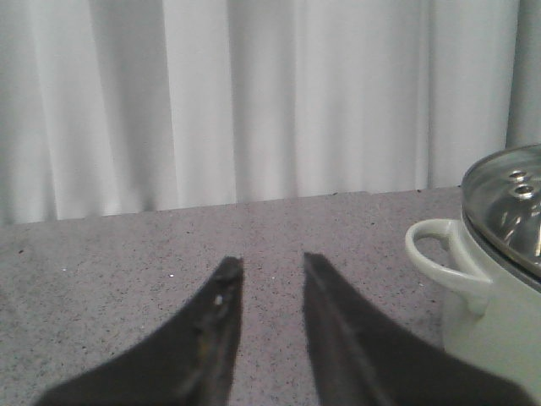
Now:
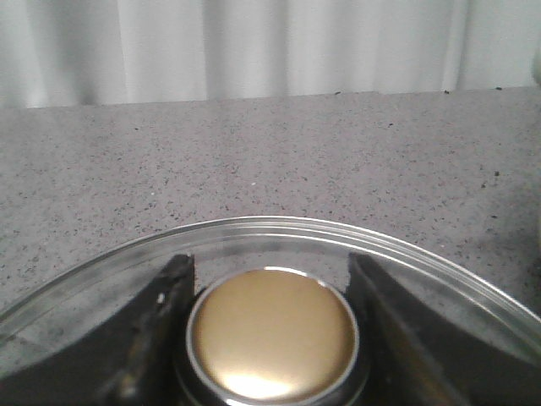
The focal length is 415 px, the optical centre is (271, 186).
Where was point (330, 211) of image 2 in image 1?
hidden
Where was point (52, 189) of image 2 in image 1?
[139, 286]
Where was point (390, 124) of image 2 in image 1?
[372, 223]
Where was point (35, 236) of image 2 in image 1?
[136, 321]
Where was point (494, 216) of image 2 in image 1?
[433, 301]
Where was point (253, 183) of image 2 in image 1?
[273, 277]
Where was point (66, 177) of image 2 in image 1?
[146, 275]
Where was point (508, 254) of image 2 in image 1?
[436, 328]
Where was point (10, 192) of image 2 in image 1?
[112, 289]
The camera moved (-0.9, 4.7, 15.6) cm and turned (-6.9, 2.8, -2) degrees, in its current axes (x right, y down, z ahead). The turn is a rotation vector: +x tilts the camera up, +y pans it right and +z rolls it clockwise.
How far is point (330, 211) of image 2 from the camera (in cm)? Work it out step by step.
In image 1: hidden, so can't triangulate
Estimated depth ≈ 28.0 cm
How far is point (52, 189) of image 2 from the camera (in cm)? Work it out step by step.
In image 1: (139, 286)
Lens distortion: small
Corrected for the turn = (139, 286) rotated by (6.9, -2.8, 2) degrees = (117, 231)
Disparity in x = 117 - 52 = 65 px
Pixels from centre = 117 - 271 = -154 px
Depth = (focal length · move right - pixels from centre · move ahead) / disparity = (415 · (-0.9) - (-154) · 15.6) / 65 = (-373.5 - (-2402.4)) / 65 = 2028.9 / 65 = 31.2 cm
